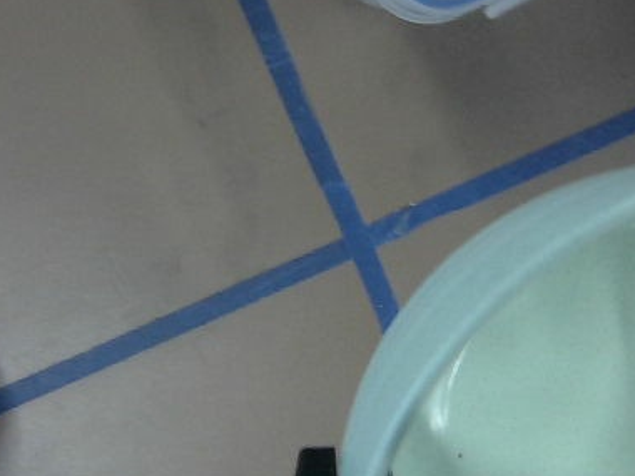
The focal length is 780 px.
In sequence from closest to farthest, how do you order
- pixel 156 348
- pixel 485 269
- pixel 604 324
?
pixel 485 269 < pixel 604 324 < pixel 156 348

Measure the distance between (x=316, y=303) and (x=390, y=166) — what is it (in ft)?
0.207

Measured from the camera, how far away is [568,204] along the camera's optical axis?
0.152 m

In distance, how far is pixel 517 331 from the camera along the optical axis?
0.169 meters

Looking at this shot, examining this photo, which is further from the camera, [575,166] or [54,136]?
[575,166]

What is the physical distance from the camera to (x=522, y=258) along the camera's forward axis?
14.4cm

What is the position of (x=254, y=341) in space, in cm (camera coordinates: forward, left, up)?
(31.8, 2.6, -4.2)

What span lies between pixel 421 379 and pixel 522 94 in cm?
20.2

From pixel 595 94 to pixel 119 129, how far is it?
0.619 ft

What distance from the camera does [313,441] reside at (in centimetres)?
33.1

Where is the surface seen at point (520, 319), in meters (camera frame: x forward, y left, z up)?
(0.168, -0.043, -0.017)

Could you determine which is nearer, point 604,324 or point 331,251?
point 604,324

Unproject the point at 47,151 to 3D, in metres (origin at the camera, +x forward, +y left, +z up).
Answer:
(0.291, 0.103, 0.033)

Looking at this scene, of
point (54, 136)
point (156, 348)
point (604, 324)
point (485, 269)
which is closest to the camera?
point (485, 269)

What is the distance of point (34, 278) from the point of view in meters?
0.300

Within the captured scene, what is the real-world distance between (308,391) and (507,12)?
17.2 cm

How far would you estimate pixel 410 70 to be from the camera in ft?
0.994

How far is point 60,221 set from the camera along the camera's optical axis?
297 millimetres

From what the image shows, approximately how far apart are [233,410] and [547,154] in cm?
16.5

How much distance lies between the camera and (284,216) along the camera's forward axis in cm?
30.8

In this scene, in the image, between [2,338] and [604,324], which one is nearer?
[604,324]

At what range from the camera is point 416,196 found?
31.4 cm

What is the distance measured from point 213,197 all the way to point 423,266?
0.090 meters
